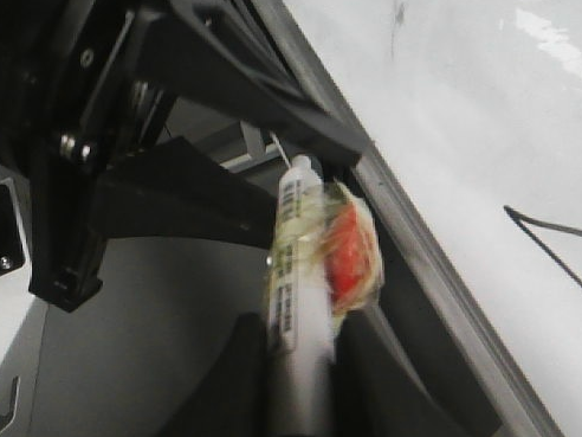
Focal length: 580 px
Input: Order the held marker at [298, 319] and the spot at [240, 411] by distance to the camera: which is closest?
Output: the spot at [240, 411]
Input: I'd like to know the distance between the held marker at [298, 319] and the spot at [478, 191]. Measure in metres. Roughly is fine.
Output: 0.18 metres
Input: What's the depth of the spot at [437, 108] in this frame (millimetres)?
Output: 290 millimetres
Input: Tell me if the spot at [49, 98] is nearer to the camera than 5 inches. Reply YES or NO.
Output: NO
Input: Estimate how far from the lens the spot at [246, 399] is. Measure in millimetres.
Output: 82 millimetres
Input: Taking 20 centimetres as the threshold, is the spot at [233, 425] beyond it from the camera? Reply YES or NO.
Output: NO
